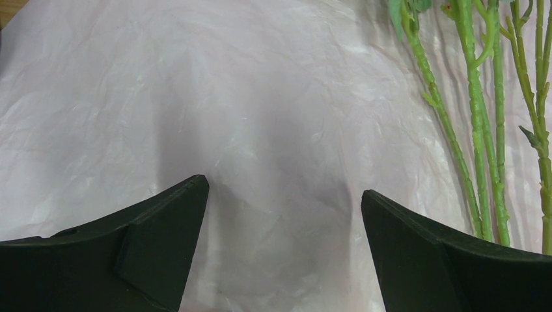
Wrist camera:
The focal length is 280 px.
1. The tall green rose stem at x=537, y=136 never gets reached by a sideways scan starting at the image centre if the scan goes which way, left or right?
Left
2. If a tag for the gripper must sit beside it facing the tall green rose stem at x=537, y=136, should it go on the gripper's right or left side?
Right
